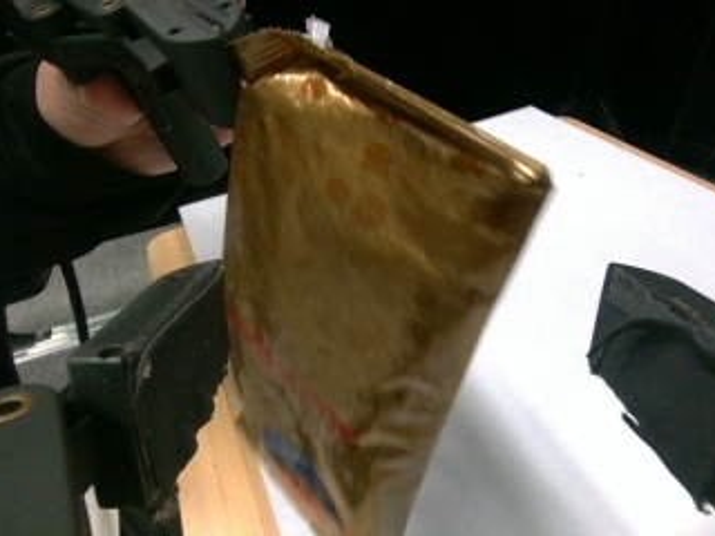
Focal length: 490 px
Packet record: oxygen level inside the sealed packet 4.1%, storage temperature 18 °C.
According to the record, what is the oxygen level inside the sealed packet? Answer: The oxygen level inside the sealed packet is 4.1%.
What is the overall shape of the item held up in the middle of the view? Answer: It is roughly rectangular and fairly flat.
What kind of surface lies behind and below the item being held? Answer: It is a flat white surface with light wooden edges, like a tabletop covered in white.
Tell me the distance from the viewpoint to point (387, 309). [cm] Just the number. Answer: 8.7
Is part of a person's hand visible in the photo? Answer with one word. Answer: Yes
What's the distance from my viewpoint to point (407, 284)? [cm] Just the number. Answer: 8.2
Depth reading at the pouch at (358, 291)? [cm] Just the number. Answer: 9.1
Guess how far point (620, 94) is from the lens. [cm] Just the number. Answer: 149.5
